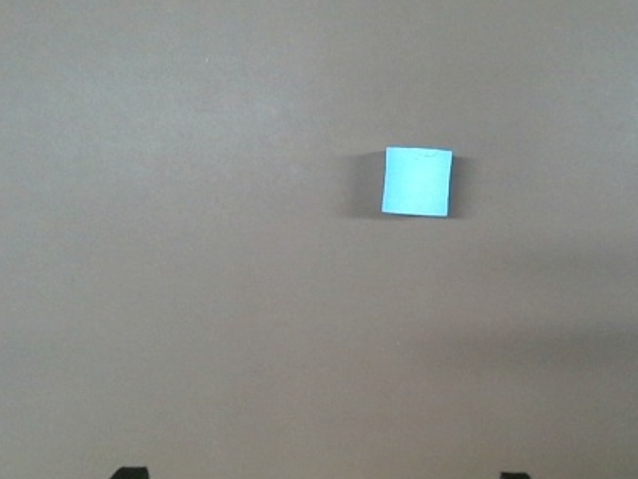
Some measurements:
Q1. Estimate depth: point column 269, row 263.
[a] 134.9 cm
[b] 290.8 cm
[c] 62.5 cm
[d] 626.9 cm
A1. c

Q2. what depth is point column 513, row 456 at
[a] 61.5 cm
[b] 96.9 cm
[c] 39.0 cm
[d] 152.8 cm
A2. a

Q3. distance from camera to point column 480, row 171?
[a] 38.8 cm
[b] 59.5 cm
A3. b

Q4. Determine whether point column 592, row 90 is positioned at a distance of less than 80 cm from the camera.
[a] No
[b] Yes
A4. b

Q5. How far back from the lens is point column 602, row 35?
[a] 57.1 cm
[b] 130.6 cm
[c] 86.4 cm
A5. a

